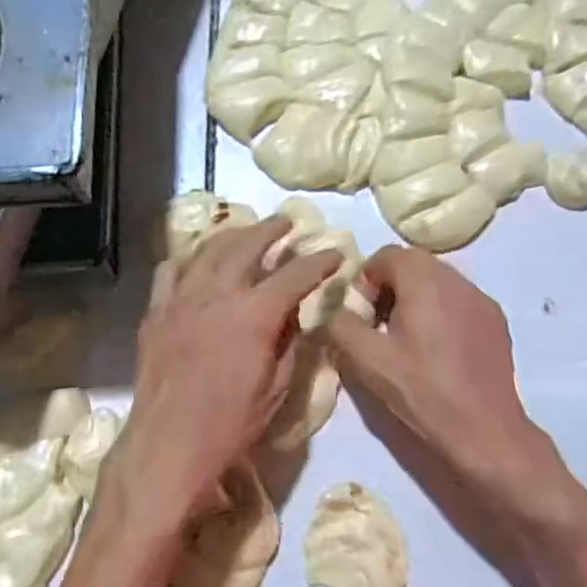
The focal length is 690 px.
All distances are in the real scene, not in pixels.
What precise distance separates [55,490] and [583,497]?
10.85 inches

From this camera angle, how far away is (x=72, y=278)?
412mm

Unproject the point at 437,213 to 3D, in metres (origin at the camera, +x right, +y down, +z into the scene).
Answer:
(0.090, -0.053, 0.453)

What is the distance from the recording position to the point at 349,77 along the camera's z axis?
0.474 metres

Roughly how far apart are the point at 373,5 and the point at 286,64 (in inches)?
3.07

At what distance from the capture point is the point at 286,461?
414 millimetres

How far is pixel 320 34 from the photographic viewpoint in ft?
1.599

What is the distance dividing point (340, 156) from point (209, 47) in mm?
131

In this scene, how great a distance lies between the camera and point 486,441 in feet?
1.133

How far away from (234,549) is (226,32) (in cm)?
34.4

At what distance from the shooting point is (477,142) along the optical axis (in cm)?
46.3

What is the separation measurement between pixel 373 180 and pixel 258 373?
7.14 inches

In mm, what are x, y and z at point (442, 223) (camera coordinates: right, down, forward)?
(93, -47, 454)

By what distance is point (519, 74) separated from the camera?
0.486 metres

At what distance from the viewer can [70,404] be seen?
408 millimetres

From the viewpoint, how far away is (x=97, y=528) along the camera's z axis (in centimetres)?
30.6

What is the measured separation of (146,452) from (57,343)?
0.130 meters

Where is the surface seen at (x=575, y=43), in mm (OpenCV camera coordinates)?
(190, -172, 485)
